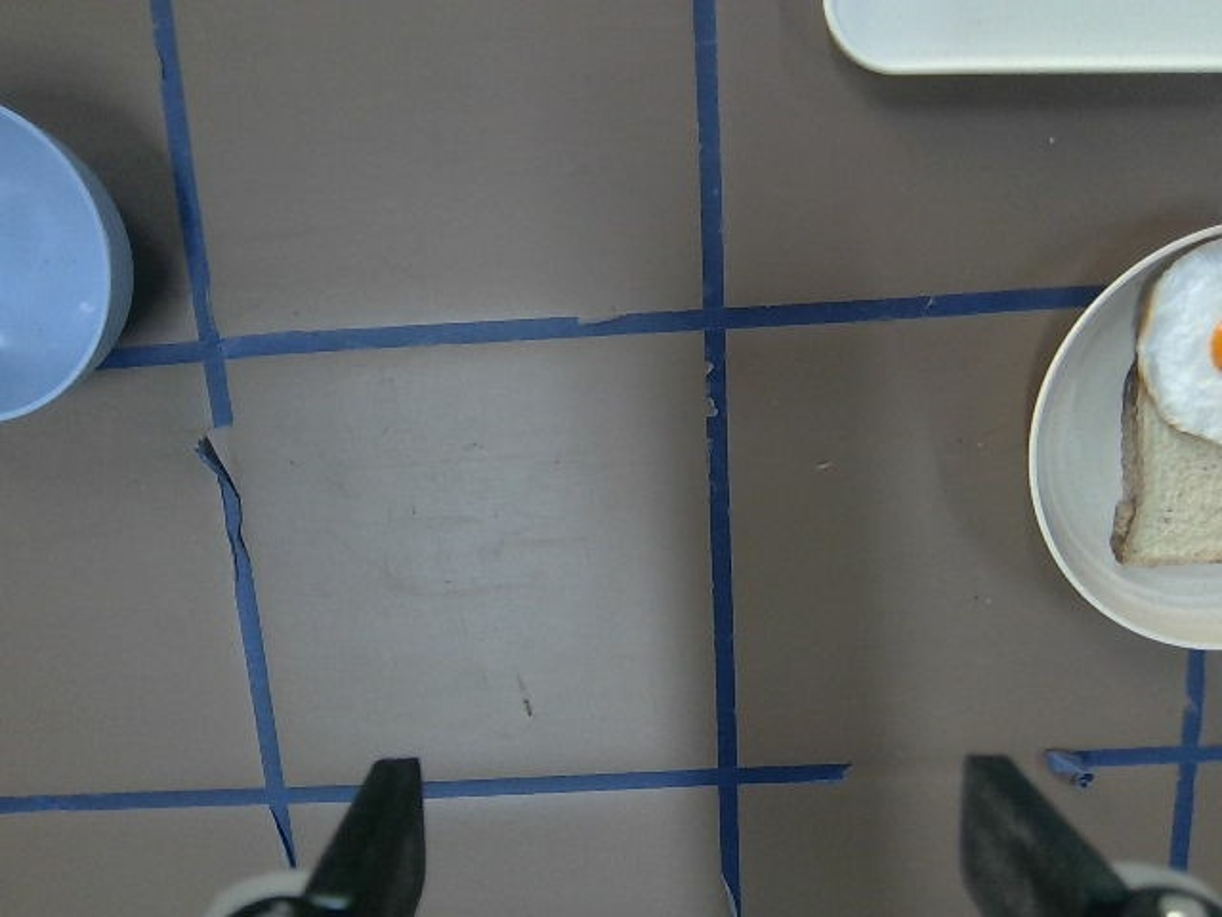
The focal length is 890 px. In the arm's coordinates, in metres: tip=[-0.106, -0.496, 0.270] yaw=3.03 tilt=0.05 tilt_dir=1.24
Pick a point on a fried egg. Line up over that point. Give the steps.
Fried egg: at (1180, 325)
Where the gripper would land: (651, 487)
Gap right in the image ≈ 0.234 m
Gap up in the image ≈ 0.075 m
Image right, in the arm's axes = (cos(yaw), sin(yaw)) = (cos(3.03), sin(3.03)) = (-0.994, 0.111)
Image up, in the arm's axes = (-sin(yaw), cos(yaw)) = (-0.111, -0.994)
Move = gap right × image right + gap up × image up = 0.234 × (-0.994, 0.111) + 0.075 × (-0.111, -0.994) = (-0.241, -0.049) m
Target = tip + move = (-0.106, -0.496) + (-0.241, -0.049) = (-0.347, -0.545) m
Length of the move = √((-0.241)² + (-0.049)²) = 0.246 m
Lined up already (within 0.02 m)? 0.246 ≥ 0.02, so no
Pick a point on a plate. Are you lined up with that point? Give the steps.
Plate: at (1165, 602)
Where the gripper would land: (651, 487)
Gap right in the image ≈ 0.251 m
Gap up in the image ≈ -0.060 m
Image right, in the arm's axes = (cos(yaw), sin(yaw)) = (cos(3.03), sin(3.03)) = (-0.994, 0.111)
Image up, in the arm's axes = (-sin(yaw), cos(yaw)) = (-0.111, -0.994)
Move = gap right × image right + gap up × image up = 0.251 × (-0.994, 0.111) + (-0.060) × (-0.111, -0.994) = (-0.243, 0.088) m
Target = tip + move = (-0.106, -0.496) + (-0.243, 0.088) = (-0.349, -0.408) m
Length of the move = √((-0.243)² + 0.088²) = 0.258 m
Lined up (within 0.02 m)? 0.258 ≥ 0.02, so no
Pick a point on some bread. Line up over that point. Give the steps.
Bread: at (1169, 511)
Where the gripper would land: (651, 487)
Gap right in the image ≈ 0.242 m
Gap up in the image ≈ -0.012 m
Image right, in the arm's axes = (cos(yaw), sin(yaw)) = (cos(3.03), sin(3.03)) = (-0.994, 0.111)
Image up, in the arm's axes = (-sin(yaw), cos(yaw)) = (-0.111, -0.994)
Move = gap right × image right + gap up × image up = 0.242 × (-0.994, 0.111) + (-0.012) × (-0.111, -0.994) = (-0.239, 0.039) m
Target = tip + move = (-0.106, -0.496) + (-0.239, 0.039) = (-0.345, -0.457) m
Length of the move = √((-0.239)² + 0.039²) = 0.242 m
Lined up already (within 0.02 m)? 0.242 ≥ 0.02, so no
